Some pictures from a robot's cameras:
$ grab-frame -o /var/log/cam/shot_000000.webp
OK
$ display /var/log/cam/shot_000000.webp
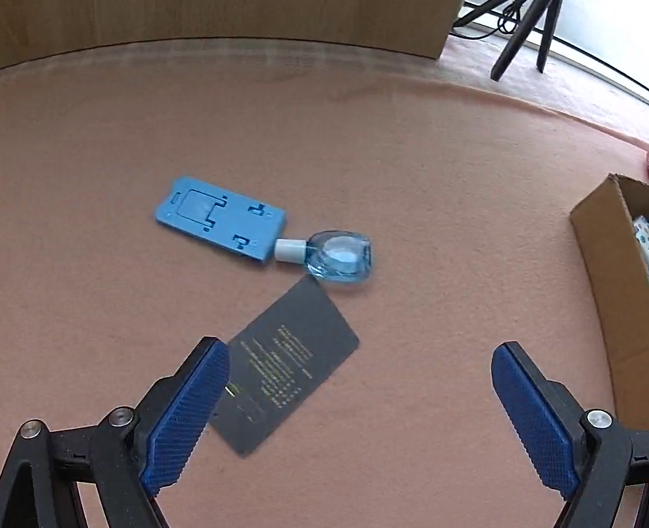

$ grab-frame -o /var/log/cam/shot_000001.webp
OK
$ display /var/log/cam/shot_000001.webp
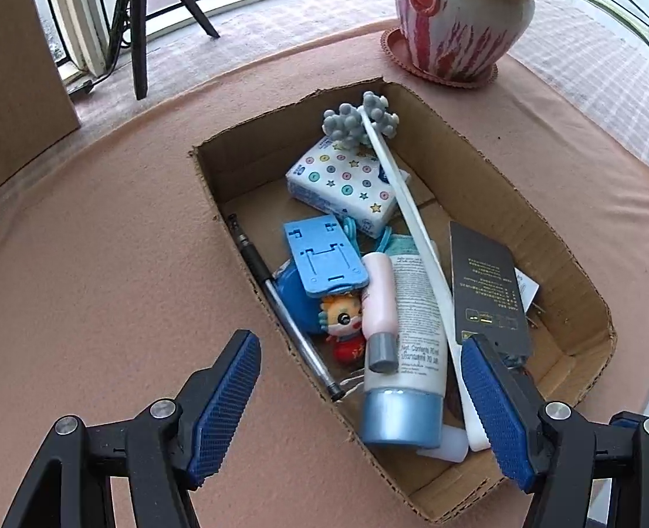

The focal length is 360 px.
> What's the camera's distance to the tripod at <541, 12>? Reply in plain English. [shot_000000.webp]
11.7 in, roughly.
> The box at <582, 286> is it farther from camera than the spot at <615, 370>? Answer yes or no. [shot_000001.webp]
no
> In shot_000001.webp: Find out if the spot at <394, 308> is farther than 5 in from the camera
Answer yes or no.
yes
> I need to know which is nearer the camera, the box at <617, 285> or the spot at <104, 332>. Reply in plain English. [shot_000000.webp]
Closer: the spot at <104, 332>
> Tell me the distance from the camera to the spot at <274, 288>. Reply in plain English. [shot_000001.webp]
8.7 in or so.
